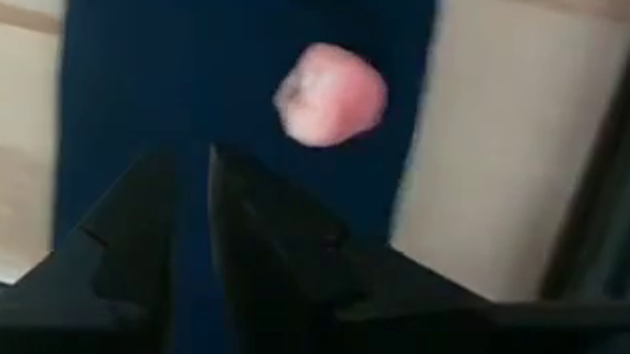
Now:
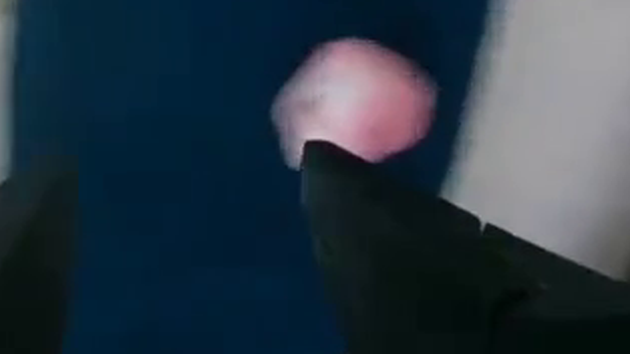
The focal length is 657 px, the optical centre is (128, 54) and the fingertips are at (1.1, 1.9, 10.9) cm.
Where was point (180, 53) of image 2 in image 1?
[196, 57]
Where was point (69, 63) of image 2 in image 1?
[107, 68]
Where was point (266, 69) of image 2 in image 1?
[264, 68]
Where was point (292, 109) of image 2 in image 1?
[285, 97]
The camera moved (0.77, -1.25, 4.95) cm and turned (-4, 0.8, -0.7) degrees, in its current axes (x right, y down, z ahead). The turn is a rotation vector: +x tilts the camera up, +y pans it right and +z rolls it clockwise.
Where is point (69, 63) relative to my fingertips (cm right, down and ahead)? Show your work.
Same point in image 1: (107, 68)
Lens distortion: small
Without the rotation = (107, 68) rotated by (4, -0.8, 0.7) degrees = (98, 22)
Shift in y = 22 - 63 = -41 px
Pixels from centre = 22 - 54 = -32 px
Depth = (focal length * move down - pixels from centre * move ahead) / shift = (657 * (-1.25) - (-32) * 4.95) / (-41) = (-821.25 - (-158.4)) / (-41) = -662.85 / (-41) = 16.2 cm
Right of the camera = (x - centre x) * depth / focal length = (69 - 128) * 16.2 / 657 = -1.5 cm
Down from the camera = (y - centre y) * depth / focal length = (63 - 54) * 16.2 / 657 = 0.2 cm
From the fingertips = (right, down, depth) - fingertips = (-1.5, 0.2, 16.2) - (1.1, 1.9, 10.9) = (-2.6, -1.7, 5.3) cm
Between the fingers? no
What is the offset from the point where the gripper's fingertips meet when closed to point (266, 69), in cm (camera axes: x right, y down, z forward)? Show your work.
Same point in image 1: (264, 68)
Lens distortion: small
Without the rotation = (264, 68) rotated by (4, -0.8, 0.7) degrees = (255, 24)
Shift in y = 24 - 69 = -45 px
Pixels from centre = 24 - 54 = -30 px
Depth = (focal length * move down - pixels from centre * move ahead) / shift = (657 * (-1.25) - (-30) * 4.95) / (-45) = (-821.25 - (-148.5)) / (-45) = -672.75 / (-45) = 14.9 cm
Right of the camera = (x - centre x) * depth / focal length = (266 - 128) * 14.9 / 657 = 3.1 cm
Down from the camera = (y - centre y) * depth / focal length = (69 - 54) * 14.9 / 657 = 0.3 cm
From the fingertips = (right, down, depth) - fingertips = (3.1, 0.3, 14.9) - (1.1, 1.9, 10.9) = (2.0, -1.6, 4.0) cm
Between the fingers? no
